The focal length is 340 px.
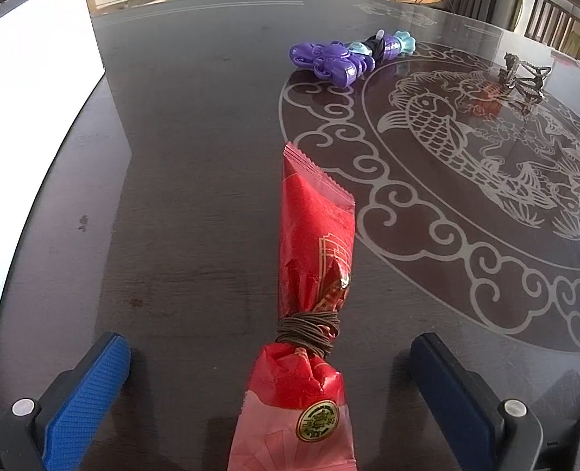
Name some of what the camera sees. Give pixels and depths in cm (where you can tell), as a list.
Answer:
- purple toy [346, 57]: 17.7 cm
- red snack packet [308, 326]

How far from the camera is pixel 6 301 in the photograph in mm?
98

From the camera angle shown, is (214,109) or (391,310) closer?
(391,310)

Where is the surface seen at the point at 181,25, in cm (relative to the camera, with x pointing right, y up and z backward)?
(-10.5, 21.3, -27.6)

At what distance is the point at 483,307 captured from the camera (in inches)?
4.42

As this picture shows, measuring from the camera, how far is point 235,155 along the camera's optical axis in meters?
0.151

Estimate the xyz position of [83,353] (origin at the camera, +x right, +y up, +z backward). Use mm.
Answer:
(-67, -39, -90)

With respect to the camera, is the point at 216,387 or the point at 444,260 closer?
the point at 216,387

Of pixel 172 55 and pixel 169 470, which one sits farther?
pixel 172 55

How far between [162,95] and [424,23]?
1.065 feet

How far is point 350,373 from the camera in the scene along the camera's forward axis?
97mm

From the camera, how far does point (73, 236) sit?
11.9 cm

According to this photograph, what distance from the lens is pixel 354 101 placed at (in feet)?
0.611

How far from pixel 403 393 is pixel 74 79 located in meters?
0.228

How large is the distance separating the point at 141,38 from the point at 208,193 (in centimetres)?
23.6

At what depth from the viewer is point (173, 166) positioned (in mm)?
145

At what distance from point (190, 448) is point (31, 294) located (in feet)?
0.279

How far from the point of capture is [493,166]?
16.2 centimetres
